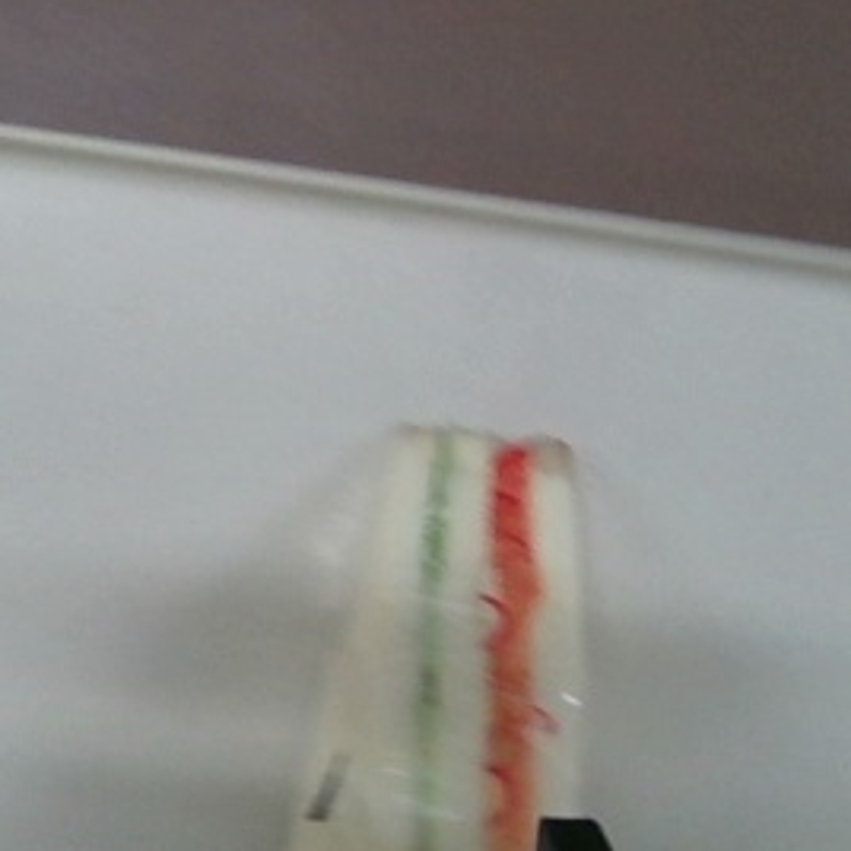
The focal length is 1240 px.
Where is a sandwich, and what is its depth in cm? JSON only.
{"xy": [449, 728], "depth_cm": 34.6}
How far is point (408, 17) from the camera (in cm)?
33.0
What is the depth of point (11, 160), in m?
0.330
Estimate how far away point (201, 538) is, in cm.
34.1
